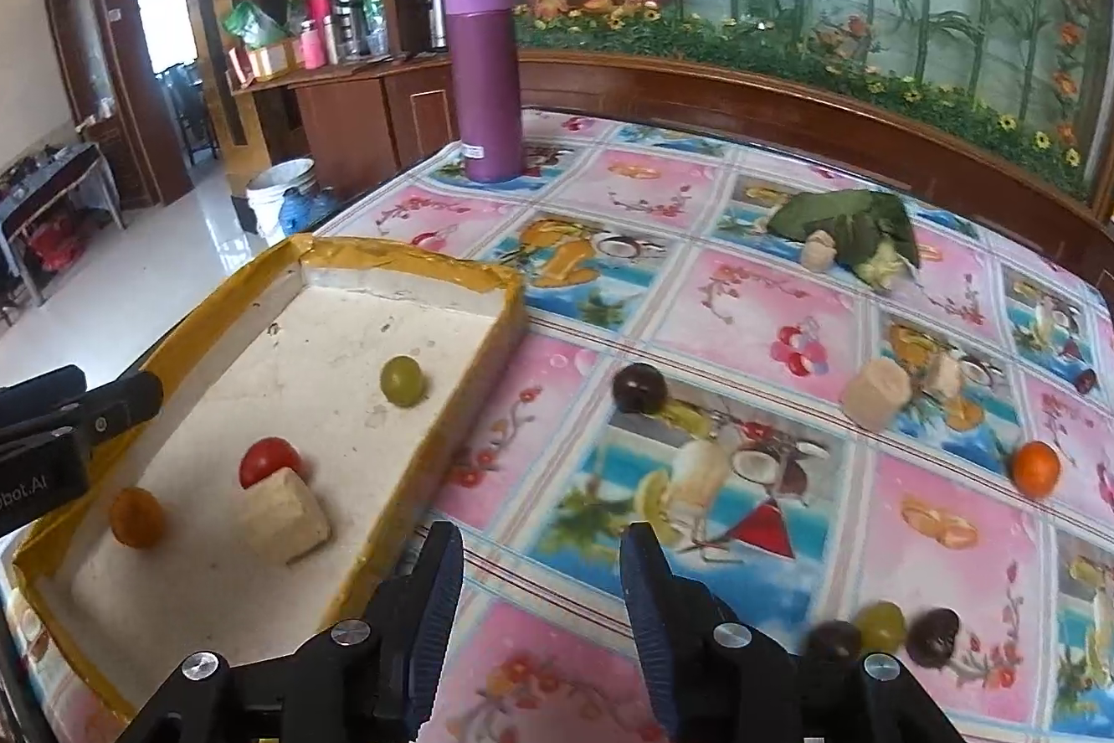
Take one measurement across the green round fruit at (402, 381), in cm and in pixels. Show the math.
True span ≈ 2.7 cm
Opposite edges: (391, 358), (414, 405)
Span in pixels = √((414 − 391)² + (405 − 358)²) = 52 px
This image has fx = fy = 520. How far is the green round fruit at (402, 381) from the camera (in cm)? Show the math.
Depth = focal length × true span / span in pixels = 520 × 2.7 / 52 = 27.0 cm
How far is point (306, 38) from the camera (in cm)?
128.9
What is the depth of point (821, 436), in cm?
24.0
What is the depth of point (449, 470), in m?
0.242
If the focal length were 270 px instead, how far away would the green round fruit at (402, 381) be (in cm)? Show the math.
Depth = focal length × true span / span in pixels = 270 × 2.7 / 52 = 14.0 cm
